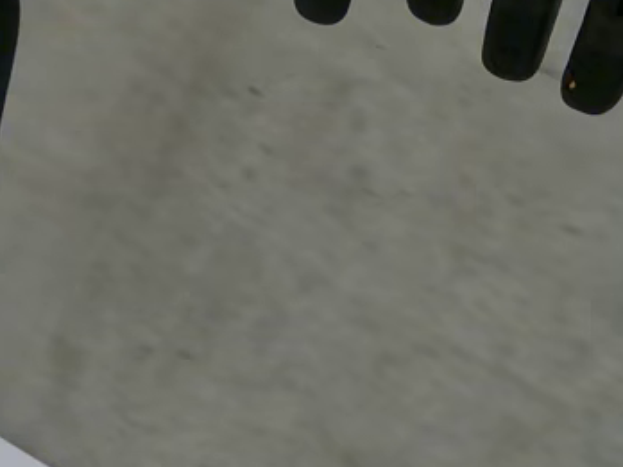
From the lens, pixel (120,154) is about 69.8 cm away.
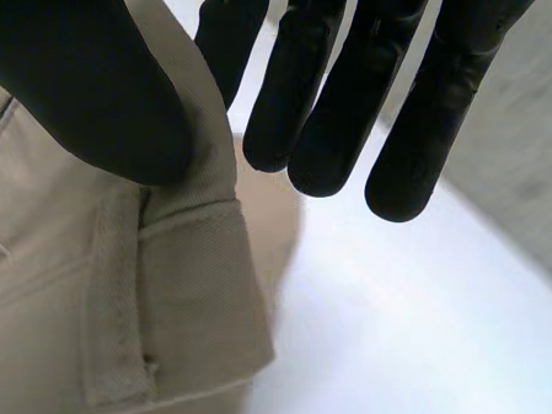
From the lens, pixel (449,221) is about 64.8 cm away.
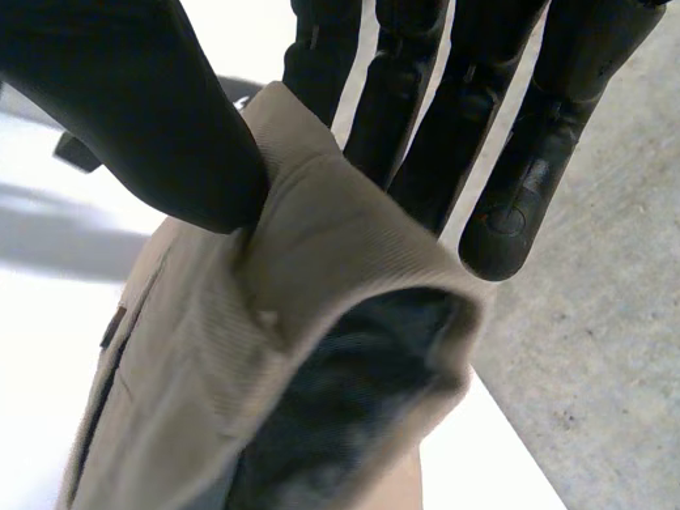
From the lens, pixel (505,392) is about 74.3 cm away.
